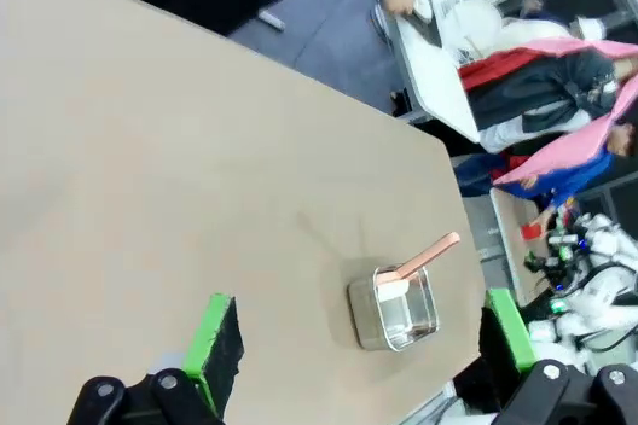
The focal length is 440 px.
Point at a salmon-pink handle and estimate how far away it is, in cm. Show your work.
Position in the image: (447, 240)
Edges: (398, 275), (458, 234)
Apparent size = sqrt((458 - 398)^2 + (275 - 234)^2) = 73 px
Physical size ≈ 10.9 cm
Depth = focal length * physical size / apparent size = 440 * 10.9 / 73 = 65.7 cm
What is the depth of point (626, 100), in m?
1.723
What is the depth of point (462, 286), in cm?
101.5
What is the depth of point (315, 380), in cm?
51.3
